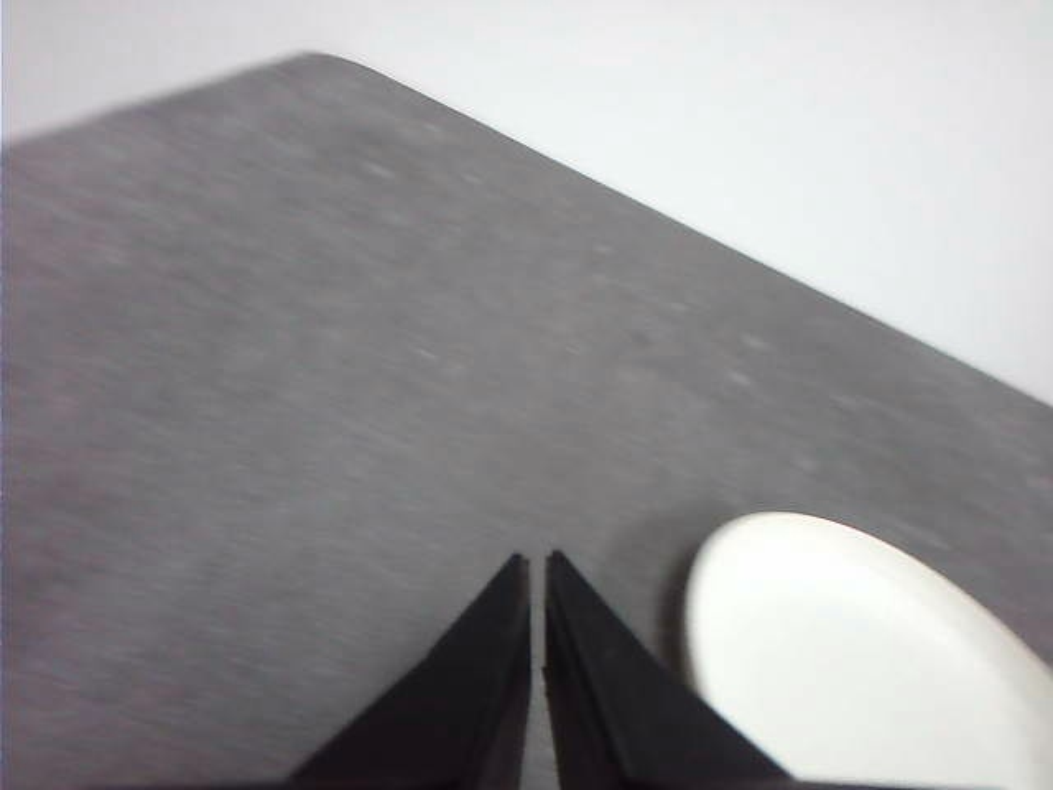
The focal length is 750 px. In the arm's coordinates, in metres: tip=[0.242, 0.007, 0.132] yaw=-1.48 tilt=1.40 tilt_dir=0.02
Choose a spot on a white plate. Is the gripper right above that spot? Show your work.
White plate: at (831, 645)
Where the gripper would land: below the picture
Gap right in the picture ≈ 0.180 m
Gap up in the picture ≈ 0.129 m
Picture right, in the arm's axes = (cos(yaw), sin(yaw)) = (cos(-1.48), sin(-1.48)) = (0.091, -0.996)
Picture up, in the arm's axes = (-sin(yaw), cos(yaw)) = (0.996, 0.091)
Move = gap right * picture right + gap up * picture up = 0.180 * (0.091, -0.996) + 0.129 * (0.996, 0.091) = (0.145, -0.168) m
Goal = tip + move = (0.242, 0.007) + (0.145, -0.168) = (0.387, -0.161) m
Distance to move = sqrt(0.145^2 + (-0.168)^2) = 0.222 m
Lined up (within 0.02 m)? 0.222 >= 0.02, so no
